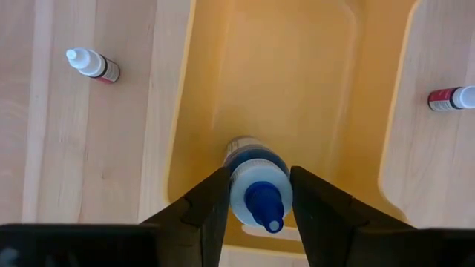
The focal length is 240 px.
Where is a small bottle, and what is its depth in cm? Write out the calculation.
Pixel: (94, 66)
Opposite edges: (87, 75), (98, 53)
Size in the image = √((98 − 87)² + (75 − 53)²) = 25 px
True size ≈ 1.7 cm
Distance = focal length × true size / size in the image = 240 × 1.7 / 25 = 16.3 cm
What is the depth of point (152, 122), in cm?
20.0
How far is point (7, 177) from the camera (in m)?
0.193
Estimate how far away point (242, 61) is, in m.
0.201
